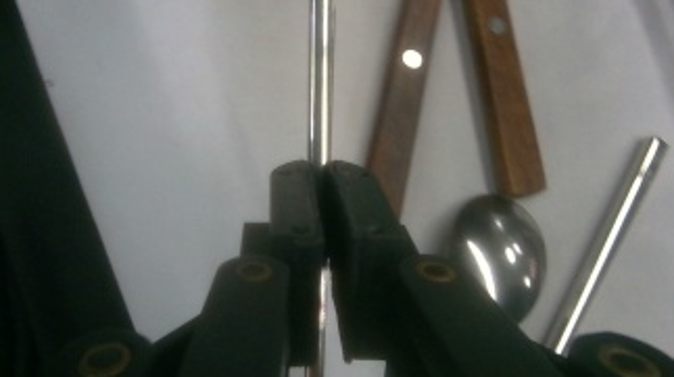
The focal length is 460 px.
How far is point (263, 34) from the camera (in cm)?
17.1
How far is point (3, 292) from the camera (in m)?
0.216
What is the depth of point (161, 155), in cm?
17.0
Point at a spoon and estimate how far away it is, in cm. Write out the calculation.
Position in the image: (497, 250)
Endpoints: (460, 209), (541, 287)
Apparent size = sqrt((541 - 460)**2 + (287 - 209)**2) = 112 px
Real size ~ 3.9 cm
Depth = focal length * real size / apparent size = 460 * 3.9 / 112 = 16.0 cm
